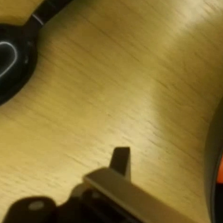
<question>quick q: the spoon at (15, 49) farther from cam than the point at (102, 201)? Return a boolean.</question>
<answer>True</answer>
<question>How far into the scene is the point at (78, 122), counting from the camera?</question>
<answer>Roughly 21.8 cm.</answer>
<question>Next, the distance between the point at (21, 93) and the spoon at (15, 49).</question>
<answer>Roughly 3.4 cm.</answer>
